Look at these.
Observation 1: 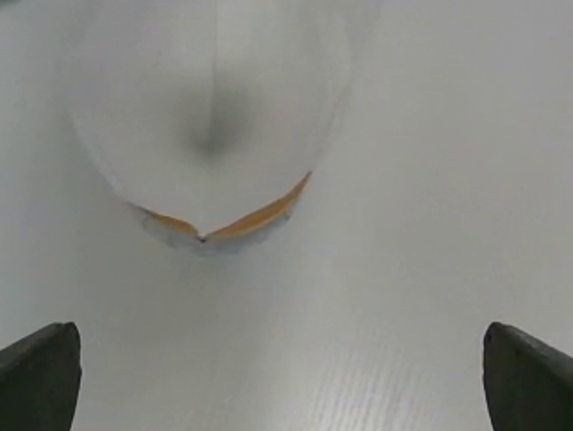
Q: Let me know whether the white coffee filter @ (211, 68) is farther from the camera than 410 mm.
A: No
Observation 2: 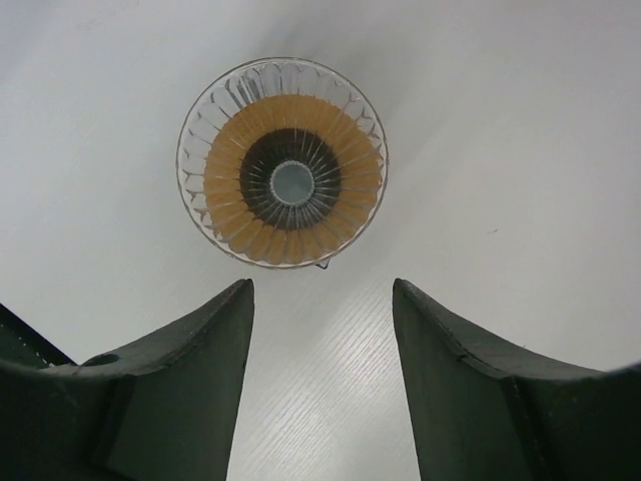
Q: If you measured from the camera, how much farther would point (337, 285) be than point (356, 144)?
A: 122 mm
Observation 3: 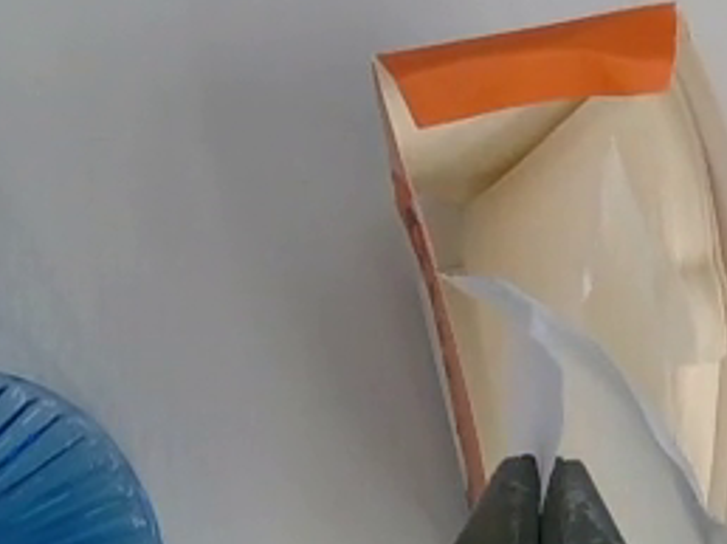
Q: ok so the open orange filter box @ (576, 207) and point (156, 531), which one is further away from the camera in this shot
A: Point (156, 531)
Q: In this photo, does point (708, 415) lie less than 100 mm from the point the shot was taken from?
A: No
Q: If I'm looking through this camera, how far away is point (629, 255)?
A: 187 mm
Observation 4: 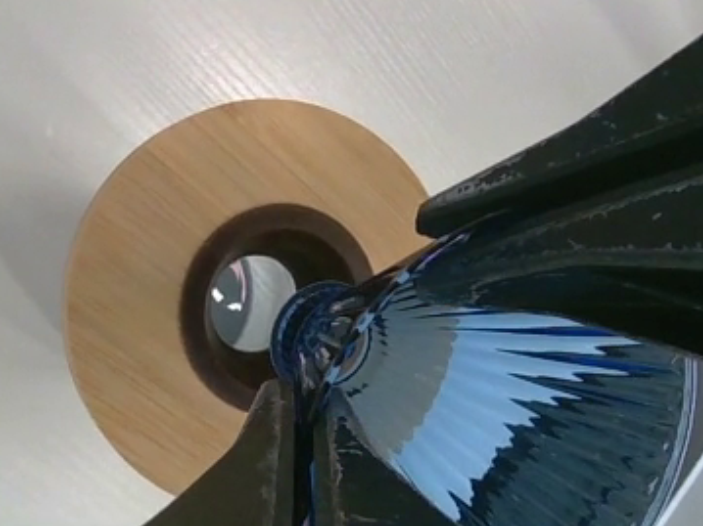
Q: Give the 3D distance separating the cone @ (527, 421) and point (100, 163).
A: 225 mm
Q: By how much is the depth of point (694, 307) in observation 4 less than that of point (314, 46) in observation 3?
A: 184 mm
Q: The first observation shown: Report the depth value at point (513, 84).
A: 441 mm
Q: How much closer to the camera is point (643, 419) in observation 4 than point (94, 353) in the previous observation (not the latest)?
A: 144 mm
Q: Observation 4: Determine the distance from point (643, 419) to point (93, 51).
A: 265 mm
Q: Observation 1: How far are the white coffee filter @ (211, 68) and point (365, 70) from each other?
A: 168 mm
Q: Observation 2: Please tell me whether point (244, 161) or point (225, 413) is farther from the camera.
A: Point (244, 161)
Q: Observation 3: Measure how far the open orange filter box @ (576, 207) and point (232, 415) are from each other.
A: 160 mm
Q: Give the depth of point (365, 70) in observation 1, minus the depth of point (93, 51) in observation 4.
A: 109 mm
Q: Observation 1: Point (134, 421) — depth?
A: 395 mm
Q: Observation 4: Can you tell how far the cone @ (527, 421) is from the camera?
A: 185 mm
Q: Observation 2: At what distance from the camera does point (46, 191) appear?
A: 326 mm
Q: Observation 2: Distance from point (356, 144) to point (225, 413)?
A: 148 mm
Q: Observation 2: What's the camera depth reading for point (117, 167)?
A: 327 mm
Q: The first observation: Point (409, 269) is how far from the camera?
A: 418 mm
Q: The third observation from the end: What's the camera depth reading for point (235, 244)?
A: 213 mm
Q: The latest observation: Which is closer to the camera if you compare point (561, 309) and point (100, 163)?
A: Point (561, 309)
